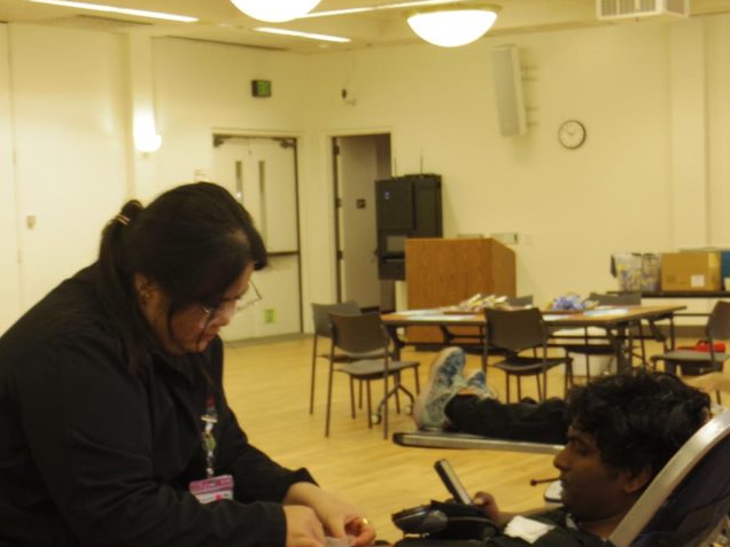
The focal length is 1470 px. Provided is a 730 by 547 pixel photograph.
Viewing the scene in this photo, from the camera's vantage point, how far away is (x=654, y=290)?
11355 millimetres

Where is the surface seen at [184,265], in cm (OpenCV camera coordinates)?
(-27, -1, 216)

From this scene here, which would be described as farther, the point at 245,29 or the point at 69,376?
the point at 245,29

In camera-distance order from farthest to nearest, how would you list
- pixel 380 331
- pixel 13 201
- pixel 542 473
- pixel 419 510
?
pixel 13 201, pixel 380 331, pixel 542 473, pixel 419 510

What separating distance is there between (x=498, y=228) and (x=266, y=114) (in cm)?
282

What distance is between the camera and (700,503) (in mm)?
2606

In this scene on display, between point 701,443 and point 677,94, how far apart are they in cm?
1254

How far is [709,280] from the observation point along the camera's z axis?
36.5 feet

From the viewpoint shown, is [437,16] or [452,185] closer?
[437,16]

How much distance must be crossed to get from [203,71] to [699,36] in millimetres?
4889

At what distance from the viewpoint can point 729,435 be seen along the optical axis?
248cm

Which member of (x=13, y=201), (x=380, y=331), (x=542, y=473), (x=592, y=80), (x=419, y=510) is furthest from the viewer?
(x=592, y=80)

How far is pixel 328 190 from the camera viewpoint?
54.9 feet

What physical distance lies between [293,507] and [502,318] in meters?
7.15

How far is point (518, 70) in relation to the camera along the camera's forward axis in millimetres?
15259

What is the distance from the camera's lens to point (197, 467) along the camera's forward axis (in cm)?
247

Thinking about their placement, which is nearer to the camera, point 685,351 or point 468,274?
point 685,351

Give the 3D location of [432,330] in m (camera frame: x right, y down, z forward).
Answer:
(0.63, 0.54, 13.95)

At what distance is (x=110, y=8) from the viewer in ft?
38.8

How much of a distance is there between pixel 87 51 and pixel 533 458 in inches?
276

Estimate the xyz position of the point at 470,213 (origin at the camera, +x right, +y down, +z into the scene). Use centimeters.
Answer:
(112, -64, 1594)

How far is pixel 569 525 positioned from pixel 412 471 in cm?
516

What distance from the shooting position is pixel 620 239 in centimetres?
1506
